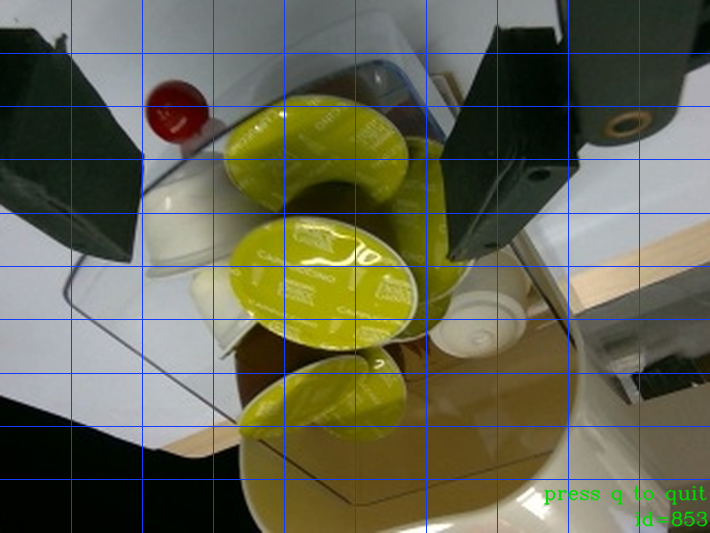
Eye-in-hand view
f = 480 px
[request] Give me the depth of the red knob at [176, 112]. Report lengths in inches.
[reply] approximately 5.0 inches
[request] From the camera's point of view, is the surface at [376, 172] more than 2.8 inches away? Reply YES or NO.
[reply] YES
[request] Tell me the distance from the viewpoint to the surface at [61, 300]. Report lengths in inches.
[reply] approximately 14.4 inches
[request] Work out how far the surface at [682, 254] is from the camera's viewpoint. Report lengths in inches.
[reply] approximately 16.7 inches
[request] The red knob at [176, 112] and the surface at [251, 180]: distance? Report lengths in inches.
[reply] approximately 1.1 inches
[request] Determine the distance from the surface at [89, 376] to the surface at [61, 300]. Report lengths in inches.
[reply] approximately 4.6 inches
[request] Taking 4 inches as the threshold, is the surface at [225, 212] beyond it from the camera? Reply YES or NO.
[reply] YES
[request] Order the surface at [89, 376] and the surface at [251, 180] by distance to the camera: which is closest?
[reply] the surface at [251, 180]
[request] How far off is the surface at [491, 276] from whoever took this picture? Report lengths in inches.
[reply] approximately 7.1 inches
